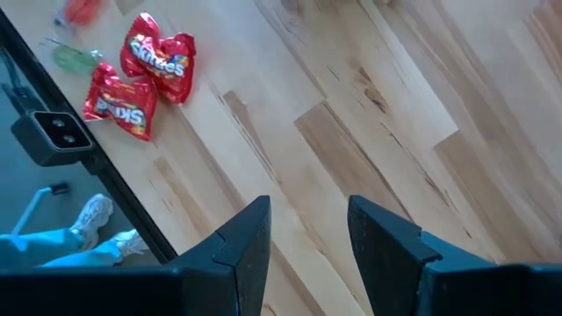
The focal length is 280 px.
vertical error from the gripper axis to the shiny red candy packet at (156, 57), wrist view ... up 5.1 cm
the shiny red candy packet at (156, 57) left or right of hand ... left
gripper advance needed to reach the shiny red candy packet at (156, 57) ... 19.1 cm
